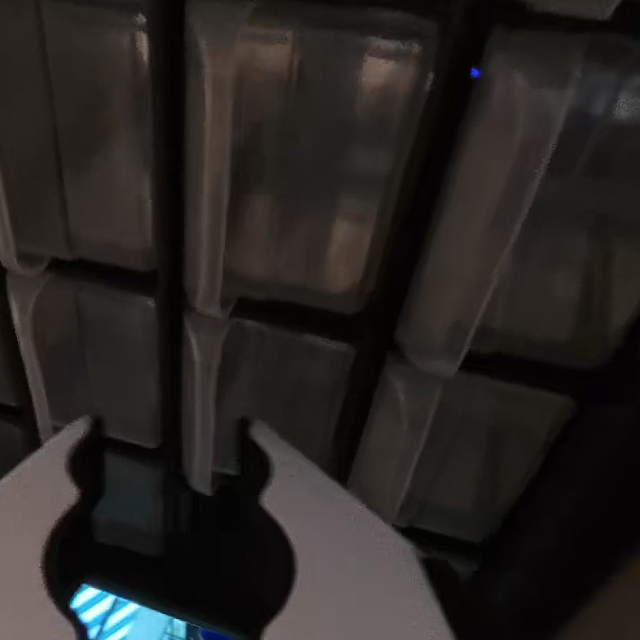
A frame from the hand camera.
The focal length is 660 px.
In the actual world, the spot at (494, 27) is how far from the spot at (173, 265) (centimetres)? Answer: 6.9 cm
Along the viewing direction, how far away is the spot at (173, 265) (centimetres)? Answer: 14.5 cm
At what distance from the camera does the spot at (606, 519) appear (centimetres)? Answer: 14.4 cm
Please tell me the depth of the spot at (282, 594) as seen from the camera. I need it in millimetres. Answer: 88 mm
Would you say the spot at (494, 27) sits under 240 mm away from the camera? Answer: yes
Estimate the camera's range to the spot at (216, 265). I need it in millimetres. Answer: 130 mm
